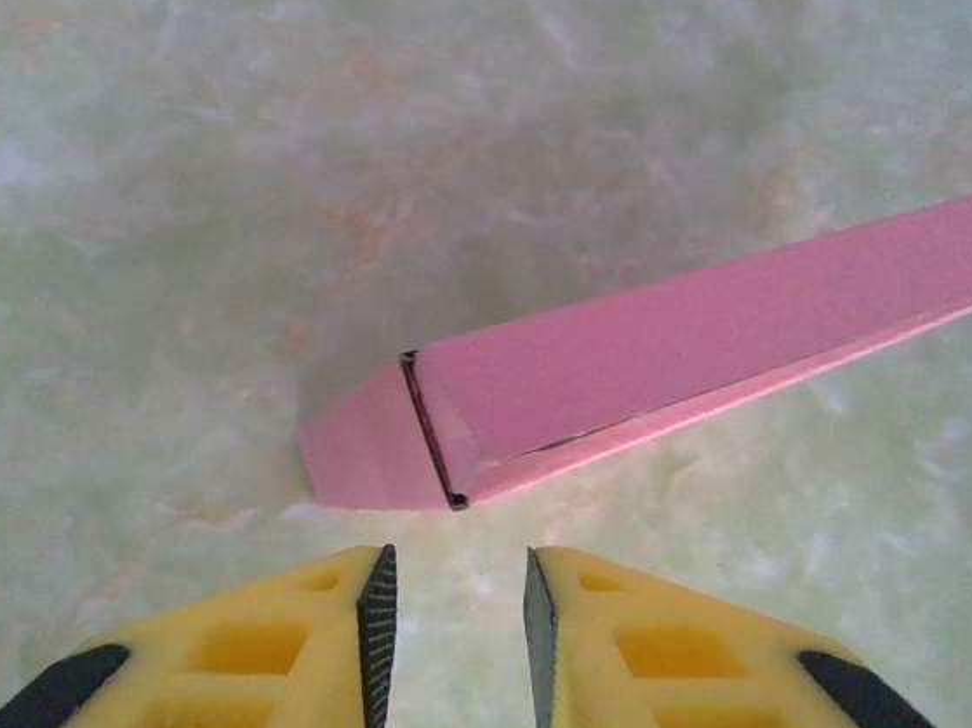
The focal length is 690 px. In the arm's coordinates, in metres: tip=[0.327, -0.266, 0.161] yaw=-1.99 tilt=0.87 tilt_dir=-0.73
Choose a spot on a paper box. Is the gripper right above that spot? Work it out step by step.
Paper box: at (679, 343)
Where the gripper would land: (309, 537)
Offset right in the image ~ 0.049 m
Offset up in the image ~ 0.037 m
Image right, in the arm's axes = (cos(yaw), sin(yaw)) = (cos(-1.99), sin(-1.99)) = (-0.407, -0.913)
Image up, in the arm's axes = (-sin(yaw), cos(yaw)) = (0.913, -0.407)
Move = offset right * image right + offset up * image up = 0.049 * (-0.407, -0.913) + 0.037 * (0.913, -0.407) = (0.014, -0.060) m
Goal = tip + move = (0.327, -0.266) + (0.014, -0.060) = (0.341, -0.326) m
Distance to move = sqrt(0.014**2 + (-0.060)**2) = 0.062 m
Lined up (within 0.02 m)? 0.062 >= 0.02, so no
